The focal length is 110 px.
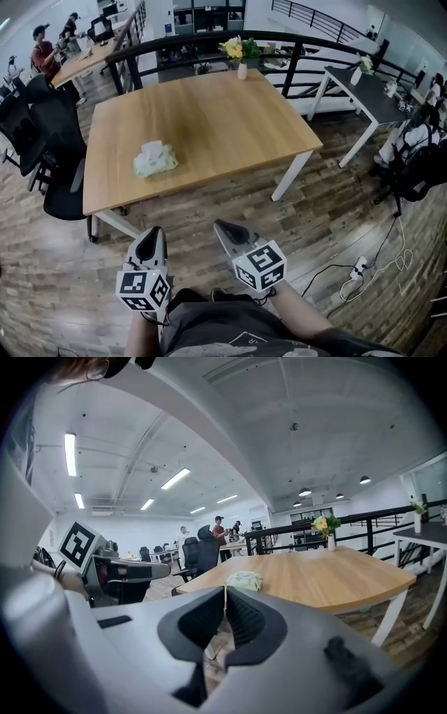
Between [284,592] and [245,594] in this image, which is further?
[284,592]

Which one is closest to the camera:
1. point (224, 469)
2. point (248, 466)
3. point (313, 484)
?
point (248, 466)

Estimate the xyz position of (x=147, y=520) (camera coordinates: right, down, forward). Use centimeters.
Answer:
(-441.7, -87.0, 508.8)

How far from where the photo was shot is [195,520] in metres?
7.17

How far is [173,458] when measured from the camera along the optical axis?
2.73 meters

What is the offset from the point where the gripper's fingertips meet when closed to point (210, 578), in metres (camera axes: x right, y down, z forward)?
(-0.101, 0.241, 0.577)

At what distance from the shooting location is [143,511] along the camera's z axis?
4830 millimetres

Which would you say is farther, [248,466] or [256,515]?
[256,515]

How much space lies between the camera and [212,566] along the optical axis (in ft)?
3.89

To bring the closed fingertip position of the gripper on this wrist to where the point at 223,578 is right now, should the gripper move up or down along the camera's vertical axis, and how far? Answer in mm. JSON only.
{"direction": "down", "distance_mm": 226}

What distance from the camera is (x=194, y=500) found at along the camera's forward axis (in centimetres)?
607.5

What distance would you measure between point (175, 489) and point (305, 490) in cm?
565.2

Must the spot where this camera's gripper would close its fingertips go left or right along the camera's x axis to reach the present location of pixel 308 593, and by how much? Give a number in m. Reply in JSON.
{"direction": "right", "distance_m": 0.329}

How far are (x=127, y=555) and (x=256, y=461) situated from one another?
17.635 feet

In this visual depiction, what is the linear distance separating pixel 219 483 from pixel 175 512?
345.7cm

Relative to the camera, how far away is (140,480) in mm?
3203

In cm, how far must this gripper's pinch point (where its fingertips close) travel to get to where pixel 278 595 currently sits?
39.2

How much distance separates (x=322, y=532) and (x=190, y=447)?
3.64m

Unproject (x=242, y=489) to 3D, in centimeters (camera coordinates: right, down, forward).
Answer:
(89.0, -258.6, 549.1)

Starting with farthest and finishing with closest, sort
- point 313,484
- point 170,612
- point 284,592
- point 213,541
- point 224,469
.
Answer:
point 313,484, point 224,469, point 213,541, point 284,592, point 170,612

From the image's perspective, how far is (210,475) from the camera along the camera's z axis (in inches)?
159.37

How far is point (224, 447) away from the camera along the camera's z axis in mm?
1202

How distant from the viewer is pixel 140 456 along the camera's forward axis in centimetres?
218.8

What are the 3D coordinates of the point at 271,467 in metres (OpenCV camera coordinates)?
(1.785, -2.654, 3.472)

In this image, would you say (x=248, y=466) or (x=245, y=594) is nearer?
(x=245, y=594)

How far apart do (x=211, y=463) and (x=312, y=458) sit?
12.642 feet

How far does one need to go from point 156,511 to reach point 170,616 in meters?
6.89
